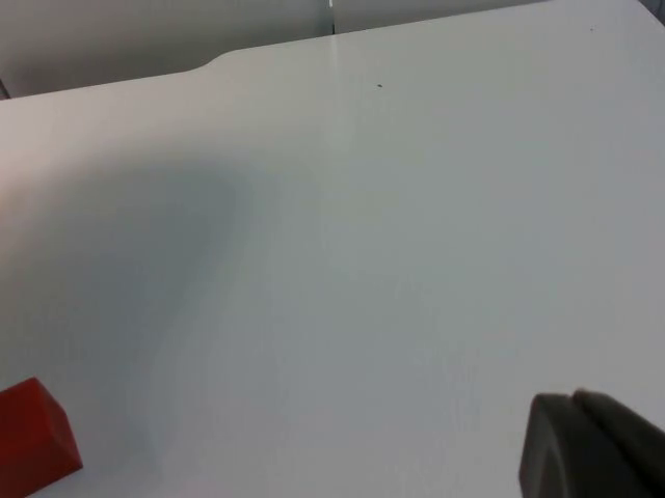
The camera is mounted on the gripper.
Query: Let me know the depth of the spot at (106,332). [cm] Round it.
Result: Somewhere near 49 centimeters.
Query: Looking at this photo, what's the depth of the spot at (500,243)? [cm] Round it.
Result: Roughly 50 centimeters.
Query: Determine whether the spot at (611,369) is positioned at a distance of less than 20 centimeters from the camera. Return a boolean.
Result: false
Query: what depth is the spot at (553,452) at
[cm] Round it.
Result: Depth: 10 centimeters.
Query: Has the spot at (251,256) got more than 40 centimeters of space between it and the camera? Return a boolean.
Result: true
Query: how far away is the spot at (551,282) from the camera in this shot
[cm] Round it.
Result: Estimated at 47 centimeters.
